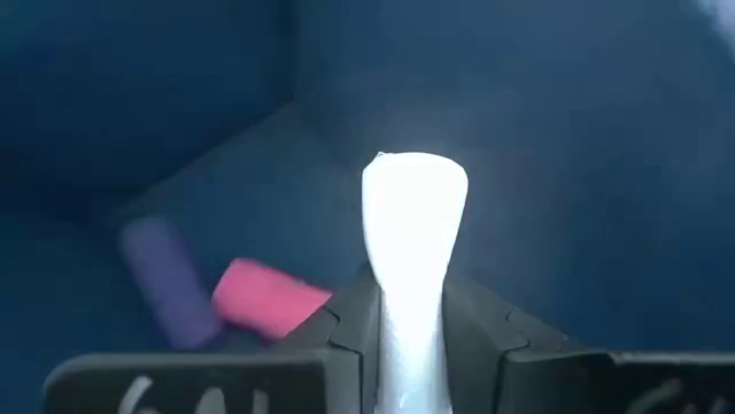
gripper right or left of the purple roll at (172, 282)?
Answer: right
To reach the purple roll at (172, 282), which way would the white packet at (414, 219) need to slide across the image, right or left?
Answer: left
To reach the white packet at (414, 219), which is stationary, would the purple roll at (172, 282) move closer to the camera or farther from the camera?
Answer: closer
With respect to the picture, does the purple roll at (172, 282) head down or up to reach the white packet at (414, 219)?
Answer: up
